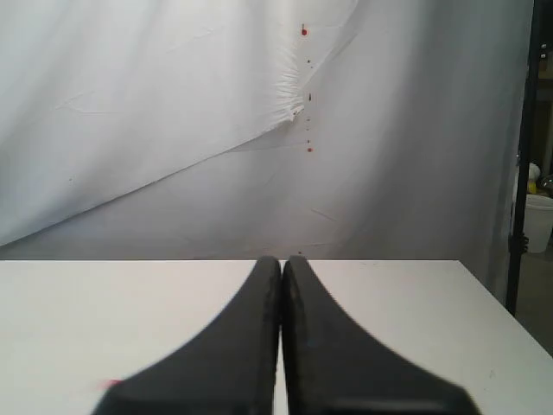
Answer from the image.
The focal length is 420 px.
**Question:** Check which of the surface at (232, 55) and the surface at (14, 330) is farther from the camera. Tell me briefly.
**Answer:** The surface at (232, 55) is farther.

**Question:** Camera-to-surface at (287, 191) range? Tell me briefly.
**Answer:** It's about 99.7 cm away.

**Question:** Which of the surface at (28, 323) and the surface at (24, 120) is at the greater distance from the camera? Tell me briefly.
**Answer:** The surface at (24, 120), by depth.

**Question:** Is distance camera to the surface at (102, 234) smaller than 240 cm? Yes or no?
**Answer:** Yes

